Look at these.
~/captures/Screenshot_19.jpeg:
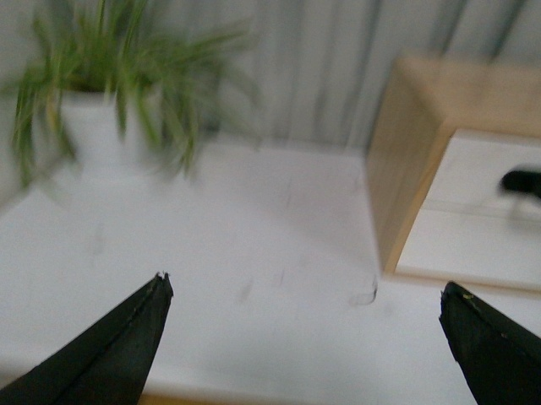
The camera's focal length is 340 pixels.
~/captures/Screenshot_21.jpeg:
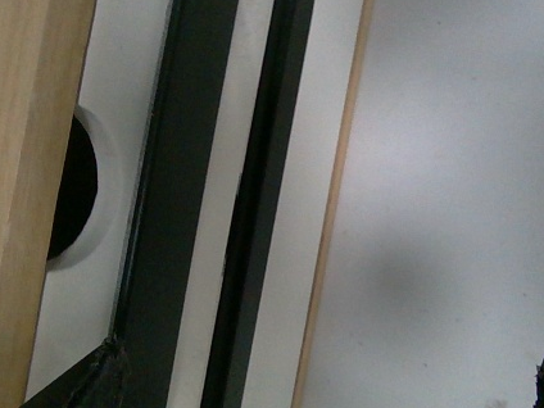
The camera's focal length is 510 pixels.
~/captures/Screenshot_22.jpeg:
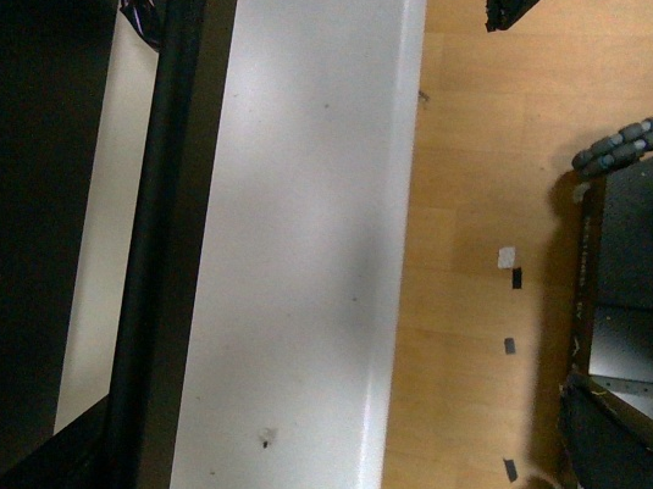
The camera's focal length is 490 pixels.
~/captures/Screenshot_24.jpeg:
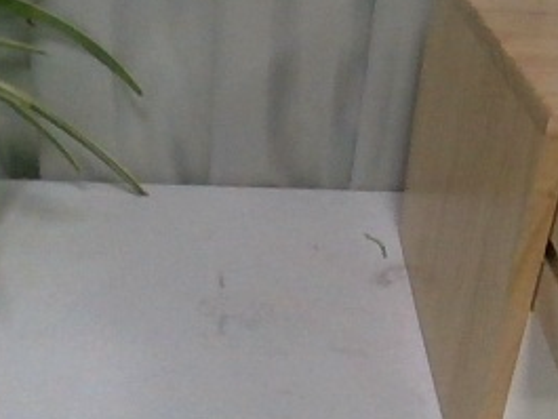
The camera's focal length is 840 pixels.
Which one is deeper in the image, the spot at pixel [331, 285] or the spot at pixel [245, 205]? spot at pixel [245, 205]
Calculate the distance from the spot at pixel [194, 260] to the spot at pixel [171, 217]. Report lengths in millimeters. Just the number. 66
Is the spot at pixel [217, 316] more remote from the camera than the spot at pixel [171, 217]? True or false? false
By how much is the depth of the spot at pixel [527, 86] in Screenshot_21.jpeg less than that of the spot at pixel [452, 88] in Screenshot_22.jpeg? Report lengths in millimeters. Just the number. 743
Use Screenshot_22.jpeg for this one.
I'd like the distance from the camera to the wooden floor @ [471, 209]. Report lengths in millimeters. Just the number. 967
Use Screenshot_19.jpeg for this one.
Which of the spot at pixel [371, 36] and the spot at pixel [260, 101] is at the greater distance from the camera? spot at pixel [260, 101]
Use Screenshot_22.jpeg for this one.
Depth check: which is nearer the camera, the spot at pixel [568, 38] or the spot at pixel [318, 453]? spot at pixel [318, 453]
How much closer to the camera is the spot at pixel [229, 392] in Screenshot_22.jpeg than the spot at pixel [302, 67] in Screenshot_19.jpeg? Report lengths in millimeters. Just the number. 354
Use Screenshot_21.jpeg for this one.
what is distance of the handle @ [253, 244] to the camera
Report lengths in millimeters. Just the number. 146
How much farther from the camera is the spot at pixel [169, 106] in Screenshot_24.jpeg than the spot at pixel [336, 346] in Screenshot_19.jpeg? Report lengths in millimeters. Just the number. 335
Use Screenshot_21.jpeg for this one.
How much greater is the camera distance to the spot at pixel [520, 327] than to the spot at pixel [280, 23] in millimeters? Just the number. 100
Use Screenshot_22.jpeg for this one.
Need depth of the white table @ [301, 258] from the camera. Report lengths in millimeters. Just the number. 239
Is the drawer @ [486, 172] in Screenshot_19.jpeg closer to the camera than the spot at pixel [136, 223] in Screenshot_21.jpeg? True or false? false
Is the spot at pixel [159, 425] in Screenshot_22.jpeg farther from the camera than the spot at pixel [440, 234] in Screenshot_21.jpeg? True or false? false
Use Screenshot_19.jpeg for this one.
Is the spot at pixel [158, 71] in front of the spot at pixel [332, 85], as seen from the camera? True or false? true
